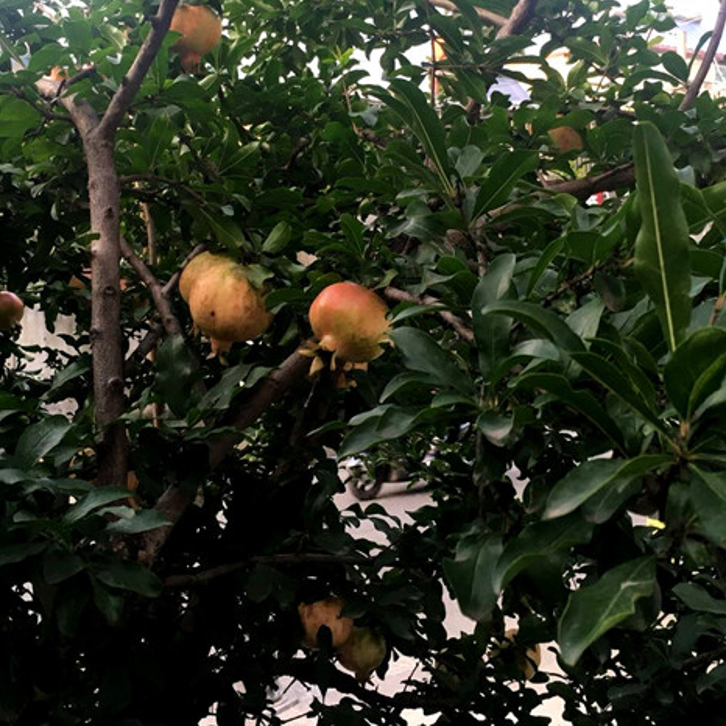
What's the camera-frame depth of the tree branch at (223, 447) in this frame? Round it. 113 centimetres
